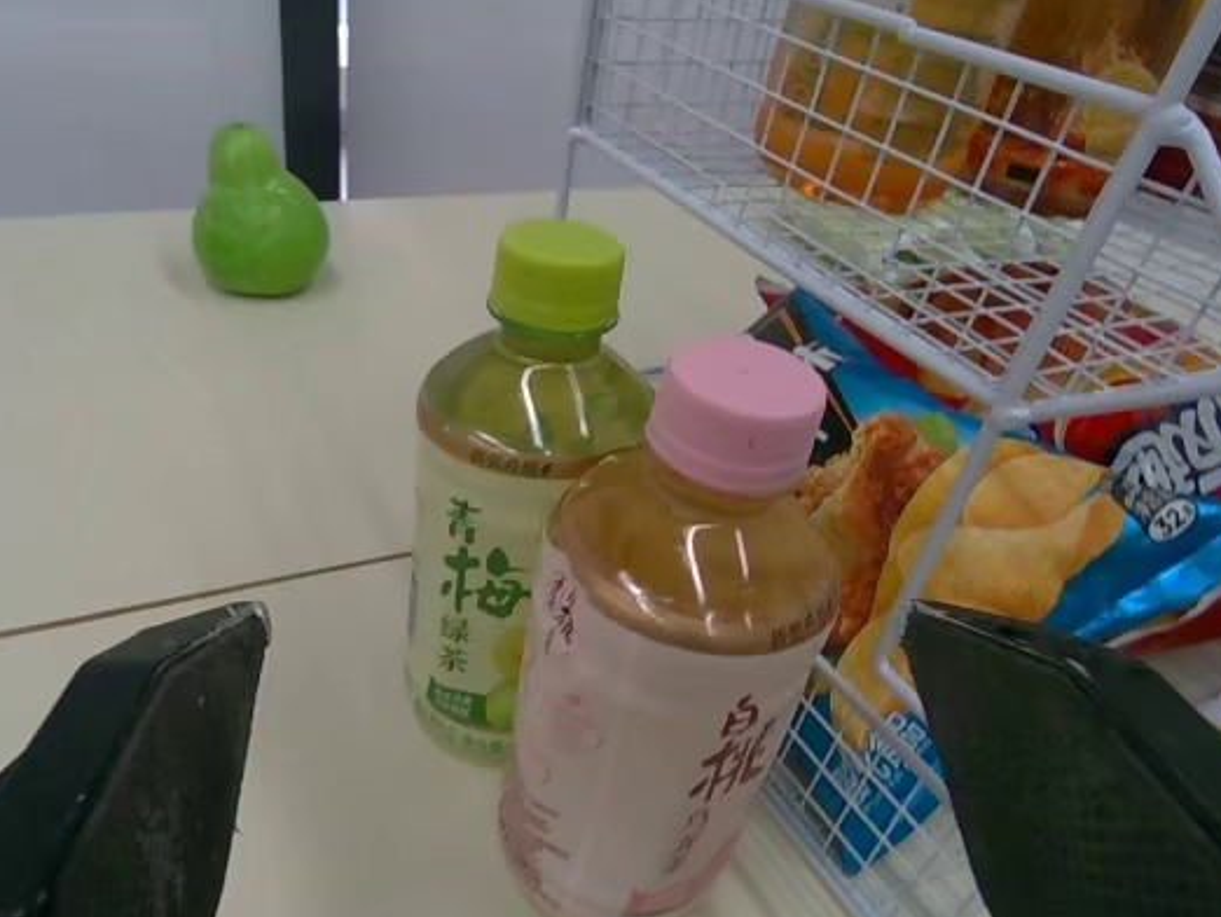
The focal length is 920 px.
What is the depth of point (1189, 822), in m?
0.061
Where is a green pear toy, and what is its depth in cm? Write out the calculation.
Position in the image: (260, 216)
Edges: (260, 129), (260, 298)
Span in pixels = 298 − 129 = 169 px
True span ≈ 9.0 cm
Distance from the camera = focal length × true span / span in pixels = 920 × 9.0 / 169 = 49.0 cm
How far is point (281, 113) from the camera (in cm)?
71.6
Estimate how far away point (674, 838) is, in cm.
20.9
